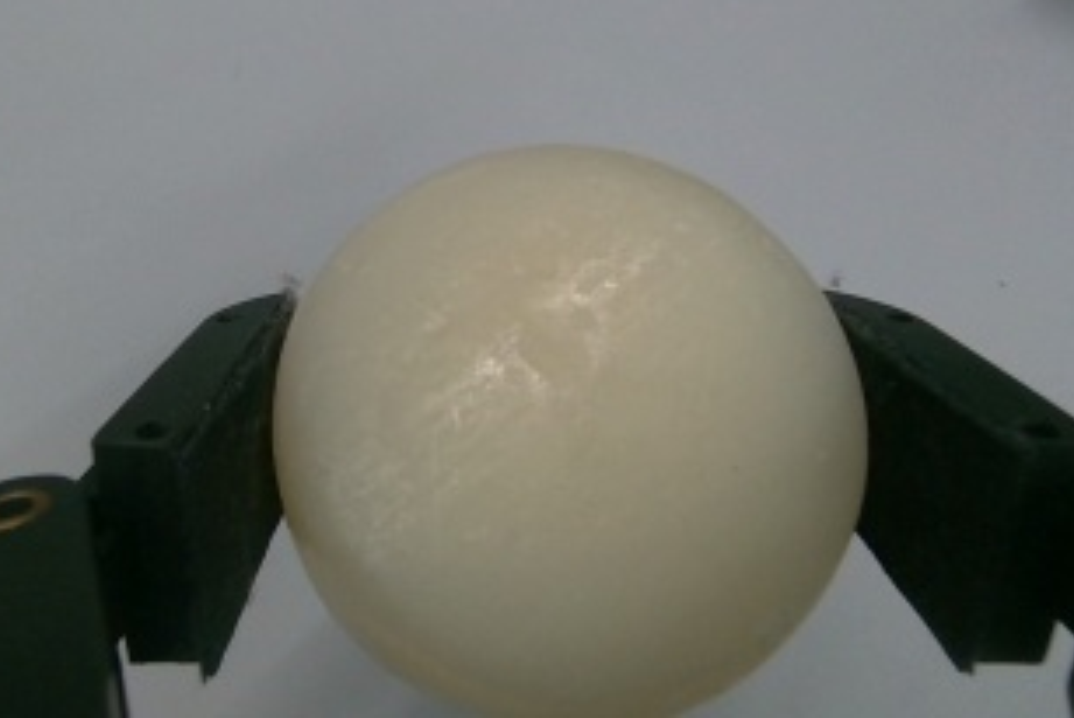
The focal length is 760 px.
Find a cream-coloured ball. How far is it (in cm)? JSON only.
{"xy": [571, 443], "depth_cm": 7.0}
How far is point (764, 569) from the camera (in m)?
0.071
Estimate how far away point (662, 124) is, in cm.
22.2
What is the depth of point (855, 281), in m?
0.197
